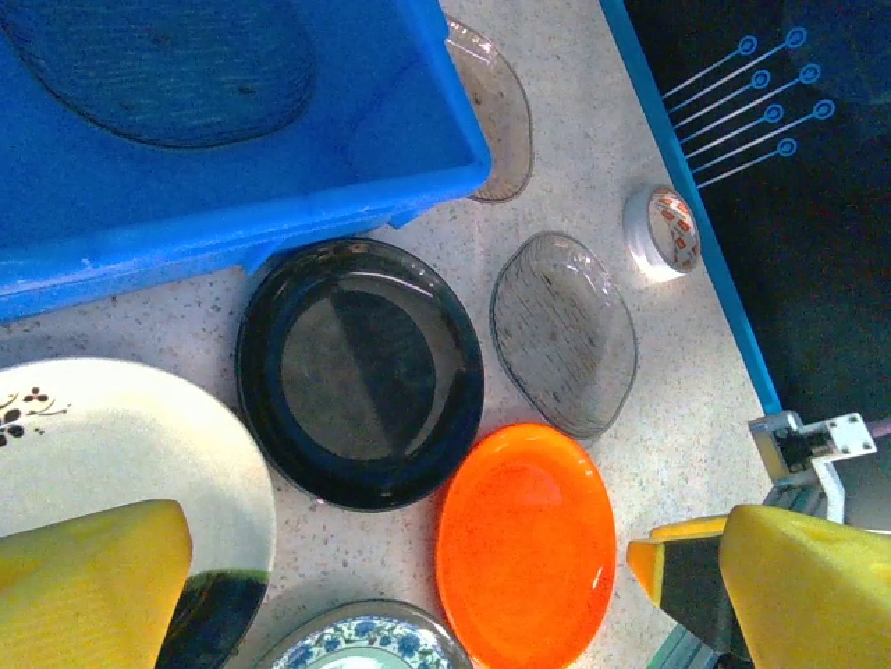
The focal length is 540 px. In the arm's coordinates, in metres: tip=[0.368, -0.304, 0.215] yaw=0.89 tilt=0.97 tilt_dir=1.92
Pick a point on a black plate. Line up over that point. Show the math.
Black plate: at (359, 361)
Going straight down, the gripper lands at: (195, 516)
Offset right in the image ~ 0.076 m
Offset up in the image ~ 0.084 m
Image right, in the arm's axes = (cos(yaw), sin(yaw)) = (cos(0.89), sin(0.89)) = (0.629, 0.777)
Image up, in the arm's axes = (-sin(yaw), cos(yaw)) = (-0.777, 0.629)
Move = offset right * image right + offset up * image up = 0.076 * (0.629, 0.777) + 0.084 * (-0.777, 0.629) = (-0.017, 0.112) m
Target = tip + move = (0.368, -0.304) + (-0.017, 0.112) = (0.351, -0.192) m
Distance to move = sqrt((-0.017)**2 + 0.112**2) = 0.113 m
Lined up before the move (within 0.02 m)? 0.113 >= 0.02, so no
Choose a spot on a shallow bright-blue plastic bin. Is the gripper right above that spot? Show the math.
Shallow bright-blue plastic bin: at (106, 215)
Going straight down, the gripper lands at: (195, 516)
Offset right in the image ~ -0.057 m
Offset up in the image ~ 0.133 m
Image right, in the arm's axes = (cos(yaw), sin(yaw)) = (cos(0.89), sin(0.89)) = (0.629, 0.777)
Image up, in the arm's axes = (-sin(yaw), cos(yaw)) = (-0.777, 0.629)
Move = offset right * image right + offset up * image up = -0.057 * (0.629, 0.777) + 0.133 * (-0.777, 0.629) = (-0.139, 0.039) m
Target = tip + move = (0.368, -0.304) + (-0.139, 0.039) = (0.229, -0.265) m
Distance to move = sqrt((-0.139)**2 + 0.039**2) = 0.144 m
Lined up (within 0.02 m)? 0.144 >= 0.02, so no
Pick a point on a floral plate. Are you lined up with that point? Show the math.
Floral plate: at (379, 633)
Going straight down, the gripper lands at: (195, 516)
Offset right in the image ~ 0.095 m
Offset up in the image ~ -0.057 m
Image right, in the arm's axes = (cos(yaw), sin(yaw)) = (cos(0.89), sin(0.89)) = (0.629, 0.777)
Image up, in the arm's axes = (-sin(yaw), cos(yaw)) = (-0.777, 0.629)
Move = offset right * image right + offset up * image up = 0.095 * (0.629, 0.777) + (-0.057) * (-0.777, 0.629) = (0.104, 0.038) m
Target = tip + move = (0.368, -0.304) + (0.104, 0.038) = (0.472, -0.266) m
Distance to move = sqrt(0.104**2 + 0.038**2) = 0.111 m
Lined up (within 0.02 m)? 0.111 >= 0.02, so no
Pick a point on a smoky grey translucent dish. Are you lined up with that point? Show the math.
Smoky grey translucent dish: at (564, 337)
Going straight down, the gripper lands at: (195, 516)
Offset right in the image ~ 0.250 m
Offset up in the image ~ 0.131 m
Image right, in the arm's axes = (cos(yaw), sin(yaw)) = (cos(0.89), sin(0.89)) = (0.629, 0.777)
Image up, in the arm's axes = (-sin(yaw), cos(yaw)) = (-0.777, 0.629)
Move = offset right * image right + offset up * image up = 0.250 * (0.629, 0.777) + 0.131 * (-0.777, 0.629) = (0.055, 0.277) m
Target = tip + move = (0.368, -0.304) + (0.055, 0.277) = (0.423, -0.027) m
Distance to move = sqrt(0.055**2 + 0.277**2) = 0.282 m
Lined up (within 0.02 m)? 0.282 >= 0.02, so no
